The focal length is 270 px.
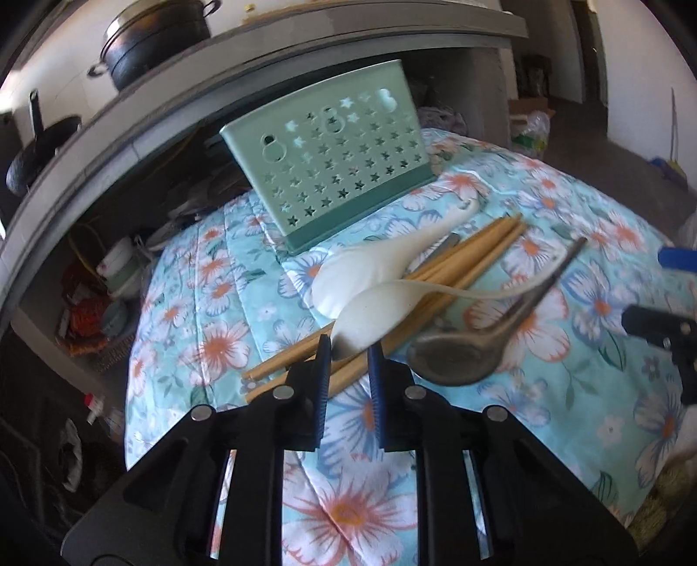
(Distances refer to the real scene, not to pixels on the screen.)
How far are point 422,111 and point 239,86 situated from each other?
497mm

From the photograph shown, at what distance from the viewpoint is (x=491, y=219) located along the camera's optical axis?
207mm

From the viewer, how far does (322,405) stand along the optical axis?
0.261 ft

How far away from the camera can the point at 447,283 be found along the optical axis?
0.166 meters

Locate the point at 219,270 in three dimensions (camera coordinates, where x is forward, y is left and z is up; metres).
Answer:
(0.271, 0.144, 0.007)

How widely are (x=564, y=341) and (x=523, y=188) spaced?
0.189 metres

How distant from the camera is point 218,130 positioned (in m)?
0.641

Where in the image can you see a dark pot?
(156, 41)

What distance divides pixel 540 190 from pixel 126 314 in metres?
0.861

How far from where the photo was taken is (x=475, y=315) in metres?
0.152

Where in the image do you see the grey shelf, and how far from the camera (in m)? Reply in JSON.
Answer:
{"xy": [304, 57], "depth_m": 0.329}

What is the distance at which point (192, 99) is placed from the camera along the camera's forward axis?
285 mm

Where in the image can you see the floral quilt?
(588,392)

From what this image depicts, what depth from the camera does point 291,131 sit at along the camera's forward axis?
7.95 inches

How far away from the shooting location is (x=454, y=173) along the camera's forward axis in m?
0.275

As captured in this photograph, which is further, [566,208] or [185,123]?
[185,123]

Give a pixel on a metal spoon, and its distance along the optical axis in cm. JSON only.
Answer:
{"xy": [462, 352], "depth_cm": 13.3}

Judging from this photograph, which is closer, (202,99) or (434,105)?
(202,99)

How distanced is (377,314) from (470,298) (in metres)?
0.075

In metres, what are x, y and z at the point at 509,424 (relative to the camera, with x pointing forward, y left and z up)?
(0.059, -0.046, -0.043)

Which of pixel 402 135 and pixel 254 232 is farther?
pixel 254 232

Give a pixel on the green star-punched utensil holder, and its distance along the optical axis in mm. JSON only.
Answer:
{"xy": [343, 170], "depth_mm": 238}
